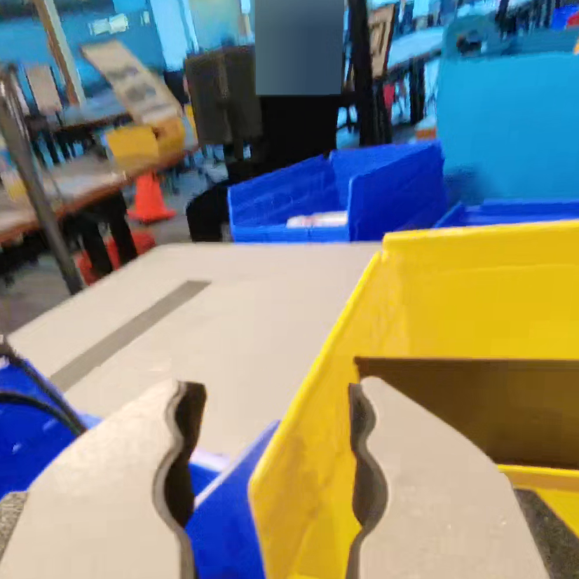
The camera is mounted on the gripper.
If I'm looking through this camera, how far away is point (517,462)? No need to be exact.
13in
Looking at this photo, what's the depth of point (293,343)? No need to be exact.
21in
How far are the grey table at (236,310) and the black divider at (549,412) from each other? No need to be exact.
16in
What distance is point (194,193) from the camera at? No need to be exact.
205in
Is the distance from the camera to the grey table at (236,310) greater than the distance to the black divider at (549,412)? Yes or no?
yes
